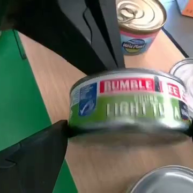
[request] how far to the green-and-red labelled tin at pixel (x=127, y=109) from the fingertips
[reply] 1.1 inches
